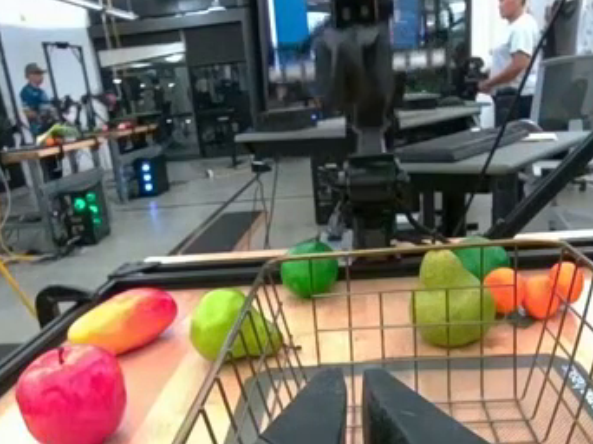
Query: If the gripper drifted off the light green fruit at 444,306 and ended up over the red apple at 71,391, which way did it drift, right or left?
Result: Left
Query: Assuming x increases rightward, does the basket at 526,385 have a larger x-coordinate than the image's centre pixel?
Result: Yes
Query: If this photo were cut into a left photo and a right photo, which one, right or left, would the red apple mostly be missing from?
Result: Right
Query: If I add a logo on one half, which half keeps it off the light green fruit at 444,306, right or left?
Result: Left
